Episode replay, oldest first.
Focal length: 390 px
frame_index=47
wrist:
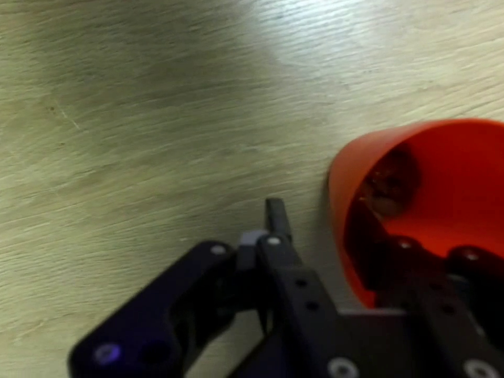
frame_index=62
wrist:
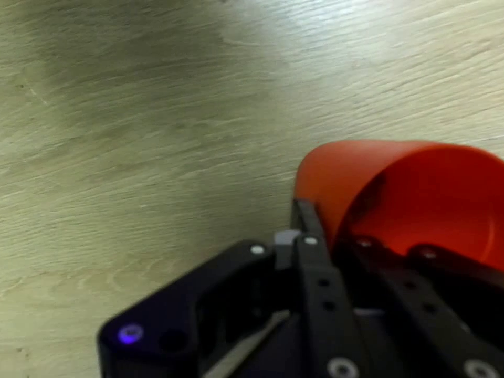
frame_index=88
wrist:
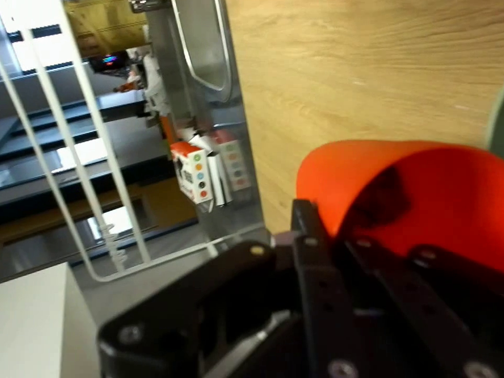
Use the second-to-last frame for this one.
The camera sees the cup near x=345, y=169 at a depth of 165 mm.
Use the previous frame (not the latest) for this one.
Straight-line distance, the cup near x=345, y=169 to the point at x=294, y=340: 101 mm.
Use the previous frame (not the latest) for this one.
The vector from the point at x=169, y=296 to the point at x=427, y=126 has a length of 241 mm.
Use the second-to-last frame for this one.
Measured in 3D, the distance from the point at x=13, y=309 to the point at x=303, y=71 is 328 mm.
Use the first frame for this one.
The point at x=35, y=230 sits 286 mm from the camera.
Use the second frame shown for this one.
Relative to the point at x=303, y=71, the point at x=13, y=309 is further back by 69 mm.
